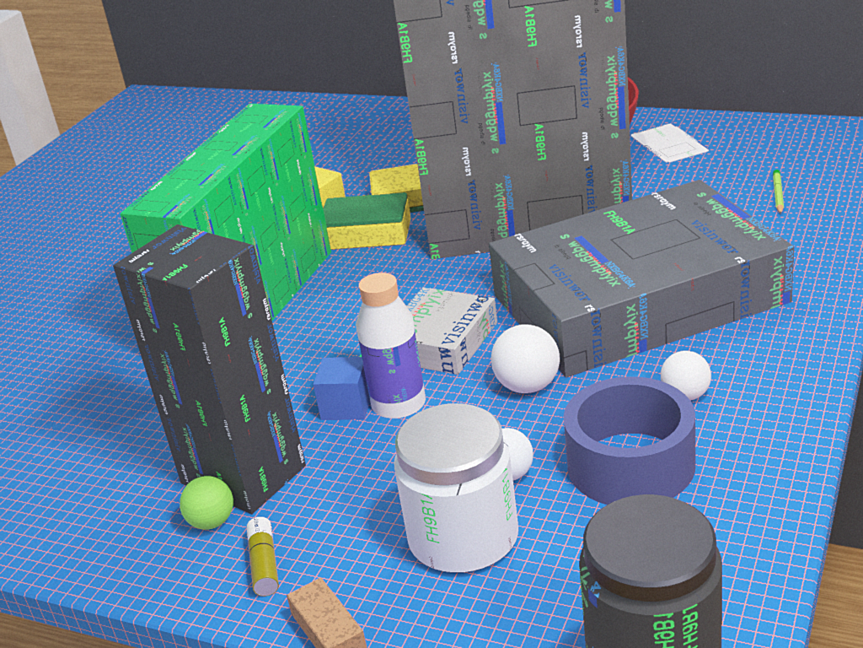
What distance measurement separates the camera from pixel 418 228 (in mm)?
1280

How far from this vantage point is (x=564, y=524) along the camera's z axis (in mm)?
877

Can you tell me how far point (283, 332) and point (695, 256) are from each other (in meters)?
0.39

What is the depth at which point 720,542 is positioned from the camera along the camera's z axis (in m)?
0.84

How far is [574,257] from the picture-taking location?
3.526 feet

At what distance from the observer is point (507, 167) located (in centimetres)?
116.8

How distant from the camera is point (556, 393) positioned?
3.311ft

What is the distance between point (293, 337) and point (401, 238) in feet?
0.59

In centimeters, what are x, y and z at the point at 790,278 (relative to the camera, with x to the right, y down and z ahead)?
(31.5, -4.0, 106.2)

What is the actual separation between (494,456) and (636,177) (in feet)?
1.94

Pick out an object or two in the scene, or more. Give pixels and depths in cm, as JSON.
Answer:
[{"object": "pencil", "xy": [778, 191], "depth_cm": 123.5}, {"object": "jar", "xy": [456, 488], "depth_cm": 80.5}]

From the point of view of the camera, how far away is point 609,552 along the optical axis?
680 millimetres

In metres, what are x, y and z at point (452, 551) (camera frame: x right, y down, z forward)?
(0.015, 0.156, 0.832)

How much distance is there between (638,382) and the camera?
0.93m

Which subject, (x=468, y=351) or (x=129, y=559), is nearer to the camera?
(x=129, y=559)

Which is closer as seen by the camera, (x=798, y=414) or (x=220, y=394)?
(x=220, y=394)

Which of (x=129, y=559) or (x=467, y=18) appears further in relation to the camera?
(x=467, y=18)

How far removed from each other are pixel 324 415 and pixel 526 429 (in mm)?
171
